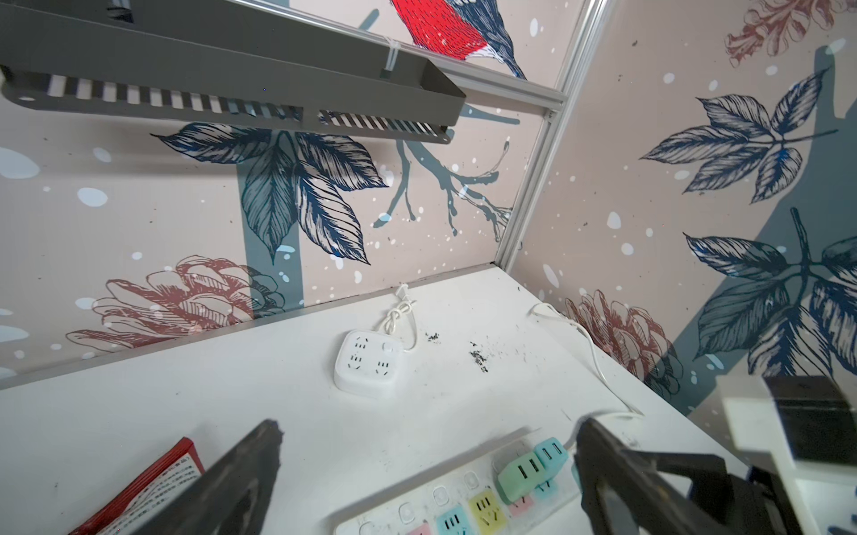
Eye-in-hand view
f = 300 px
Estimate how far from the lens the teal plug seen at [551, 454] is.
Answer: 35.2 centimeters.
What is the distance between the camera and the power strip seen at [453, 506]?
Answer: 32.9 centimeters.
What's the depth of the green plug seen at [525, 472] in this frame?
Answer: 32.9 centimeters.
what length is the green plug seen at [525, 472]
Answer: 5.2 centimeters.
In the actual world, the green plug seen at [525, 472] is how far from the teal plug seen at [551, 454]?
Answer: 4.6 centimeters.
